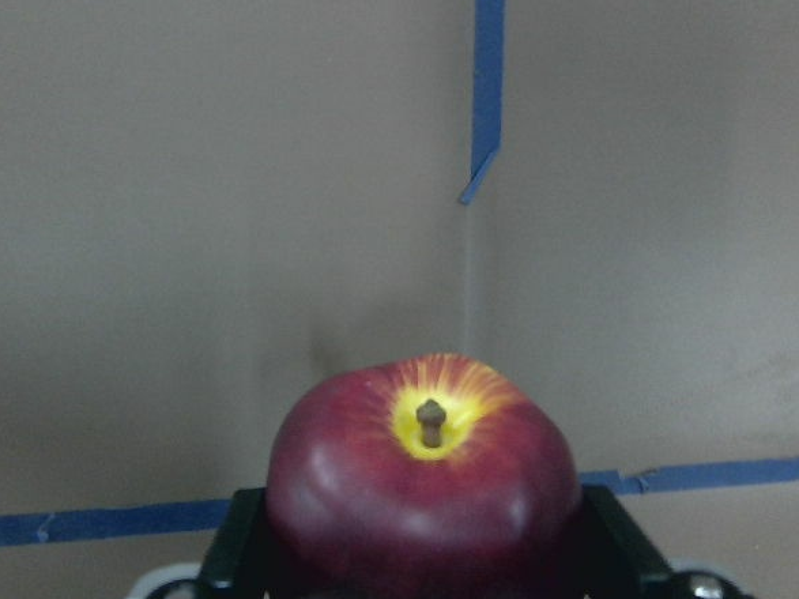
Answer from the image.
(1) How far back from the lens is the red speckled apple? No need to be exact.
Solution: The camera is 5 inches from the red speckled apple.
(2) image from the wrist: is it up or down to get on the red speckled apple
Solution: Shift up, then it points at the red speckled apple.
